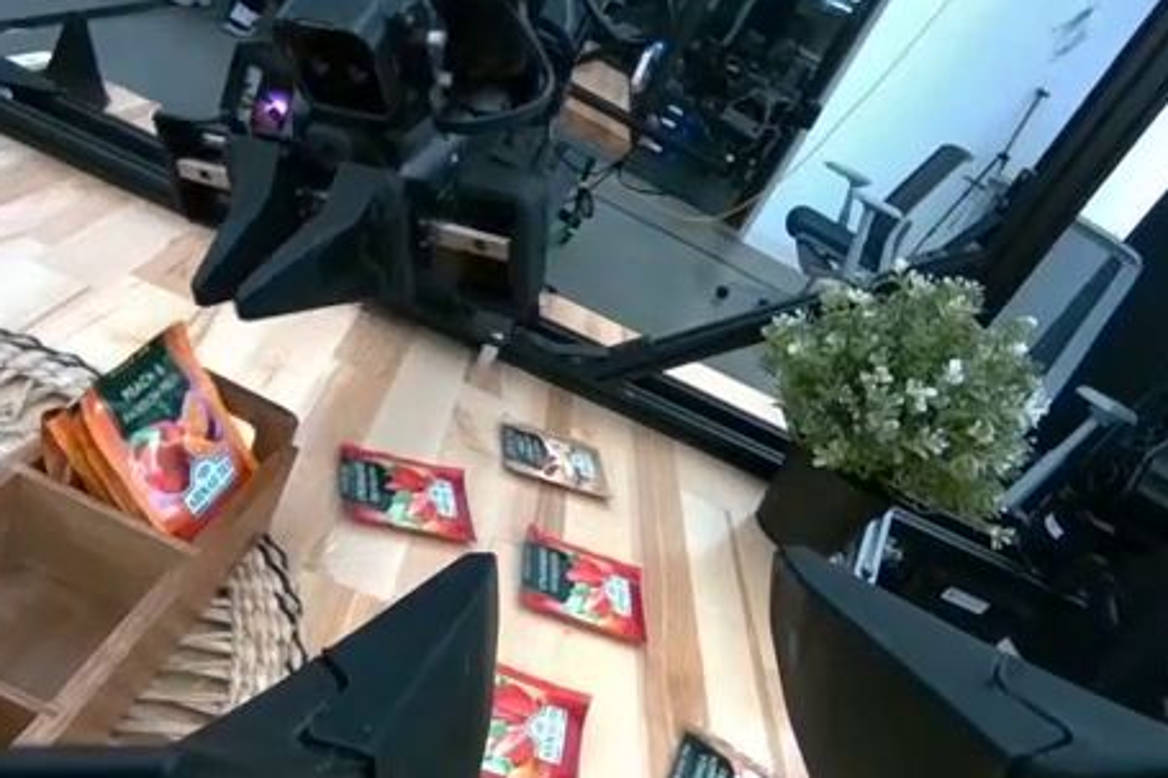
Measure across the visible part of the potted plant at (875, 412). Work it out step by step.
Actual span ≈ 15.7 cm
Endpoints: (783, 408), (1034, 419)
Span in the image = √((1034 − 783)² + (419 − 408)²) = 251 px
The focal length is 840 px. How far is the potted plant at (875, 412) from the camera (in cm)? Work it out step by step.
Distance = focal length × actual span ÷ span in the image = 840 × 15.7 ÷ 251 = 52.5 cm
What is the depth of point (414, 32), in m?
0.325
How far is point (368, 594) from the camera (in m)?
0.396
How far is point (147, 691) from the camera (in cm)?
30.2
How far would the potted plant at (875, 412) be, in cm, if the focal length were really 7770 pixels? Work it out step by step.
Distance = focal length × actual span ÷ span in the image = 7770 × 15.7 ÷ 251 = 486.0 cm
